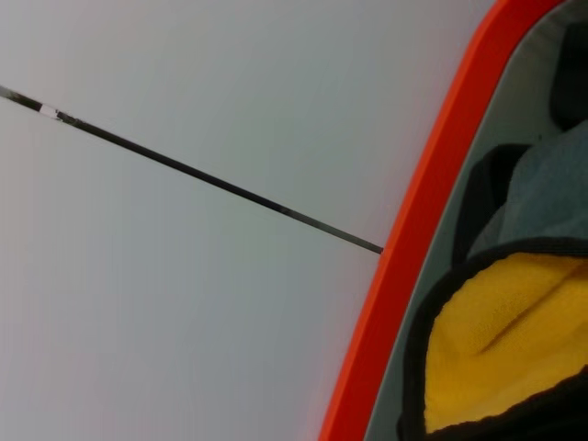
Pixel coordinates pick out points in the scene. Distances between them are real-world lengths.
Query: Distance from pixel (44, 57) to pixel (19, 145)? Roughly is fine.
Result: 4 cm
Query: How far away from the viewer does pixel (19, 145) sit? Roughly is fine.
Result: 24 cm
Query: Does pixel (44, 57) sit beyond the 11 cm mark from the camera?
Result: yes
